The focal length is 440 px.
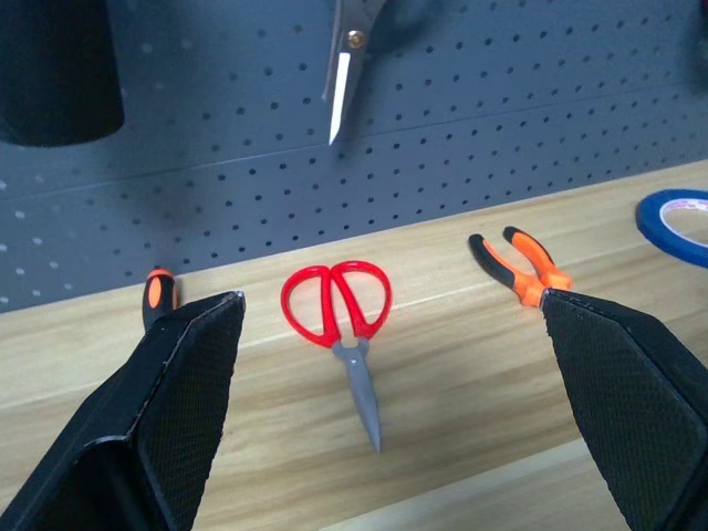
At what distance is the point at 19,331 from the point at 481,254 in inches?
15.22

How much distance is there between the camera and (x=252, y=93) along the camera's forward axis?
30.6cm

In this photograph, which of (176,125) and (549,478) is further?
(176,125)

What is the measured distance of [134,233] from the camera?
0.35 m

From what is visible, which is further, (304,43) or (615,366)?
(304,43)

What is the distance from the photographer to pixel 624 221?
1.345 feet

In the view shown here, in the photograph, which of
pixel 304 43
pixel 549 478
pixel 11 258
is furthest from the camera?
pixel 11 258

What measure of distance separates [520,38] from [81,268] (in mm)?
399

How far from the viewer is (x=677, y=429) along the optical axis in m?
0.06

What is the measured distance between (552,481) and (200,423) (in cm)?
23.9

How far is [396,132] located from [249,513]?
0.29 metres

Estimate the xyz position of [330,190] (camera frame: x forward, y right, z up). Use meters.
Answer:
(0.378, -0.020, 0.067)

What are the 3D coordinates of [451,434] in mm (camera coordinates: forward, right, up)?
(268, 61, -104)

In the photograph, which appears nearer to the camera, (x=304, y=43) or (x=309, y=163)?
(x=304, y=43)

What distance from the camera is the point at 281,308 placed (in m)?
0.35

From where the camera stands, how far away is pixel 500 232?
408mm

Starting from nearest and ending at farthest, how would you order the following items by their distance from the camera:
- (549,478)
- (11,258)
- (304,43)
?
(549,478) < (304,43) < (11,258)

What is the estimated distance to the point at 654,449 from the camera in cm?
6.5

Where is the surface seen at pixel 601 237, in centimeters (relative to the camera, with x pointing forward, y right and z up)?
(39.4, 22.7, 2.8)

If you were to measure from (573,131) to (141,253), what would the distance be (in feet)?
1.33

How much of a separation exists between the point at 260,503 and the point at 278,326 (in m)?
0.13

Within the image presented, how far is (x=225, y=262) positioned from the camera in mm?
395

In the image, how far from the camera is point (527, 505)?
23.6cm
